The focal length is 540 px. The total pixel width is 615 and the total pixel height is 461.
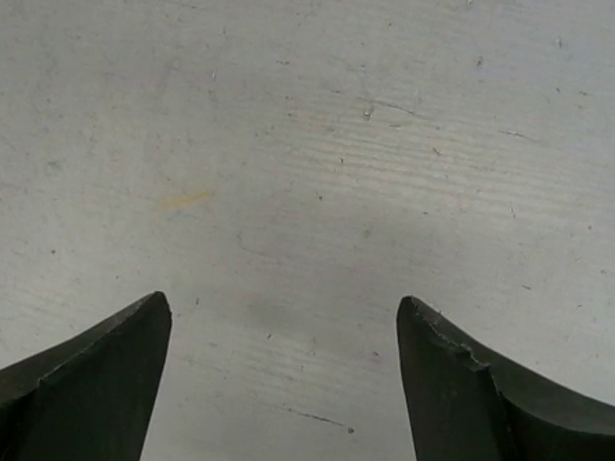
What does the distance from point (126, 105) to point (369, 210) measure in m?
0.114

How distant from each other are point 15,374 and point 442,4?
198 mm

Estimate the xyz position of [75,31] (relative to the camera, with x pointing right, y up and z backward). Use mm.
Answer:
(-102, 87, -238)

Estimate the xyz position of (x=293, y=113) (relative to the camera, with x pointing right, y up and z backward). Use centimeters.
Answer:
(-0.6, 4.8, -22.5)

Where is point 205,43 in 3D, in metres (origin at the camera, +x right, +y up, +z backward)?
(-0.043, 0.079, -0.230)

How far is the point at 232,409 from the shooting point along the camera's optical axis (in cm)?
23.3

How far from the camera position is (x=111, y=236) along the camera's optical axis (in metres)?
0.238

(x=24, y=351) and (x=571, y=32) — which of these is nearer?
(x=571, y=32)

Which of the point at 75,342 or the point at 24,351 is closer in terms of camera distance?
the point at 75,342

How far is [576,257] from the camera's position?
21.1 centimetres

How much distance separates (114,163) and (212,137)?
0.046 meters

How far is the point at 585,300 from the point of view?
0.211 m

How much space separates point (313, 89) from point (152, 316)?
0.126 m

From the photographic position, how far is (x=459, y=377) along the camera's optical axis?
0.093 metres

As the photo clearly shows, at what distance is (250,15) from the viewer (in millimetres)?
226

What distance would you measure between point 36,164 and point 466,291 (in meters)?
0.195

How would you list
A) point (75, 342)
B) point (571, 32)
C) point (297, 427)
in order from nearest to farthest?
point (75, 342)
point (571, 32)
point (297, 427)

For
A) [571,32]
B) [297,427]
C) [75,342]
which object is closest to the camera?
[75,342]

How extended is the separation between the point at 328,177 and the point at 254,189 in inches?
1.23

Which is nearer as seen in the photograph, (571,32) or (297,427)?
(571,32)

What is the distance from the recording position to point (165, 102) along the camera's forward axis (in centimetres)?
23.3

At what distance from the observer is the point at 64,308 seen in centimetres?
24.3

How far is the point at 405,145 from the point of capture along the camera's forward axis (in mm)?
219
